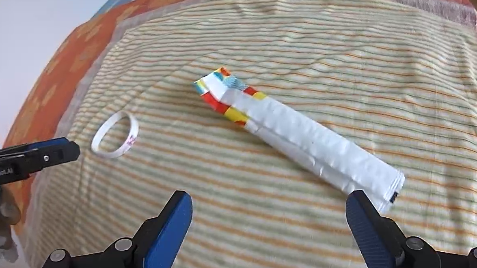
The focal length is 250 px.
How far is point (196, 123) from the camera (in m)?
0.242
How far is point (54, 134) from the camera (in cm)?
33.3
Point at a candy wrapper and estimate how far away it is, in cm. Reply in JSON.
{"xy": [340, 163], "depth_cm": 18.0}
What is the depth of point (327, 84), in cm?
23.4
